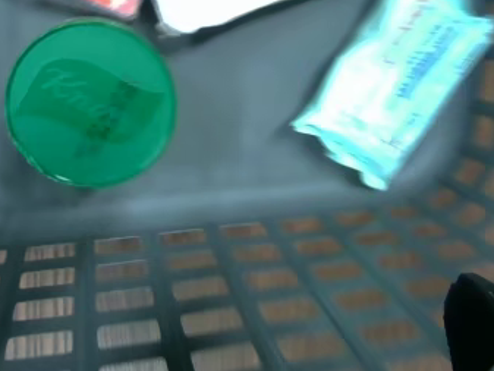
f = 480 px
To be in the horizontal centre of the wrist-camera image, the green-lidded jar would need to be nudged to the right.
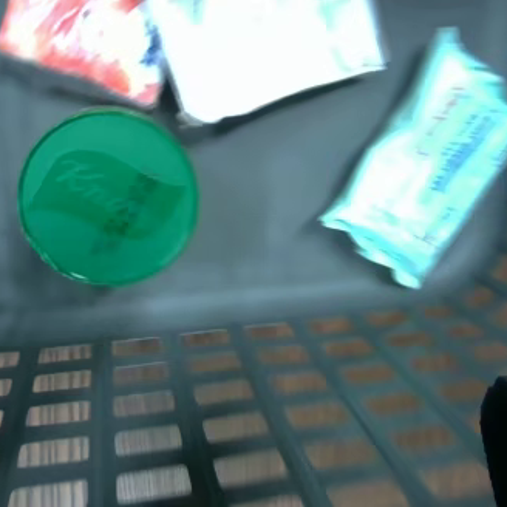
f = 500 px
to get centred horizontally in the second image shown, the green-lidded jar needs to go right.
